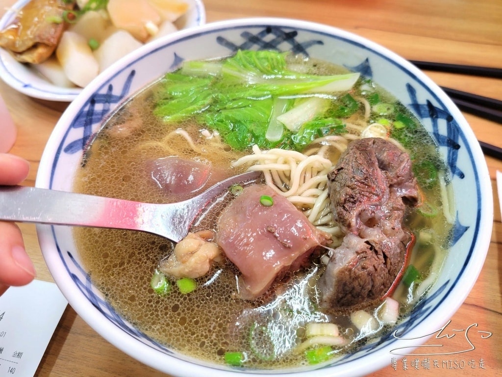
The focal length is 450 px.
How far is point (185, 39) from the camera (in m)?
0.240
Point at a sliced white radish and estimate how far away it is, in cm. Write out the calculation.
Pixel: (77, 59)
Edges: (64, 32), (87, 83)
Span in pixels = √((87 − 64)² + (83 − 32)²) = 56 px
True span ≈ 3.5 cm
Depth = focal length × true span / span in pixels = 450 × 3.5 / 56 = 28.1 cm
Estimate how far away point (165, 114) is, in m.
0.238
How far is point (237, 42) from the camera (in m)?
0.250
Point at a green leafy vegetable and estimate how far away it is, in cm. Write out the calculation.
Pixel: (253, 98)
Edges: (157, 94), (356, 104)
Span in pixels = √((356 − 157)² + (104 − 94)²) = 199 px
True span ≈ 10.7 cm
Depth = focal length × true span / span in pixels = 450 × 10.7 / 199 = 24.2 cm
